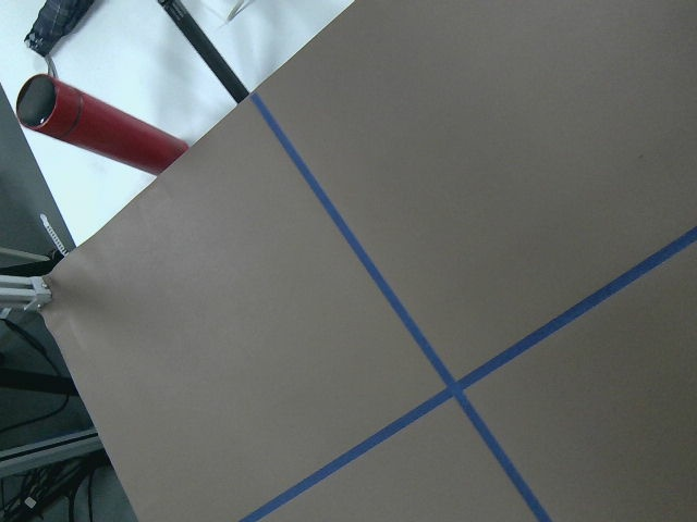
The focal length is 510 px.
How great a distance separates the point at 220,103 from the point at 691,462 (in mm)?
598

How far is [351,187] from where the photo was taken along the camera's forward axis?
528mm

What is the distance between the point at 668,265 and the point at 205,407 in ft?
1.566

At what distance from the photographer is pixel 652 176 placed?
0.438 m

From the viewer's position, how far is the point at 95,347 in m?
0.617

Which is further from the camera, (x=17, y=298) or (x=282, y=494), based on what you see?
(x=17, y=298)

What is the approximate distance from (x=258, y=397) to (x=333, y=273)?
157 mm

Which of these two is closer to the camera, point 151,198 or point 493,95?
point 493,95

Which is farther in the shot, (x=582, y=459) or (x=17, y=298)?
(x=17, y=298)

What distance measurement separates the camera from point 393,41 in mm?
526

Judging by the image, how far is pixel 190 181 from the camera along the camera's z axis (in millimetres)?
592

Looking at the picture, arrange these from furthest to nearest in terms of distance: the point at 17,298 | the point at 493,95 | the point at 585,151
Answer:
the point at 17,298
the point at 493,95
the point at 585,151

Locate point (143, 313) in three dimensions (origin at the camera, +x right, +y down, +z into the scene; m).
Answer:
(-0.243, 0.059, 0.599)

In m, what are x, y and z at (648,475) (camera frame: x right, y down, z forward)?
(0.251, 0.178, 0.422)

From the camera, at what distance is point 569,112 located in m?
0.464

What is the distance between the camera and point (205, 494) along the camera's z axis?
553mm

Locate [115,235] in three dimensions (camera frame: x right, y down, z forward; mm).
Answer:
(-285, -35, 620)

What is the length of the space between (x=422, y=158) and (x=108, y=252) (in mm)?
397

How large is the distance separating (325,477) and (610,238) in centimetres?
35.5

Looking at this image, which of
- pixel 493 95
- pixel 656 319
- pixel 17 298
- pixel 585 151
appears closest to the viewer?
pixel 656 319

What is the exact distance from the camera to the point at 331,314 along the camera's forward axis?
0.523 metres

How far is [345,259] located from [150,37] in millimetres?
402

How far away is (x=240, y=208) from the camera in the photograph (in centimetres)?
56.8
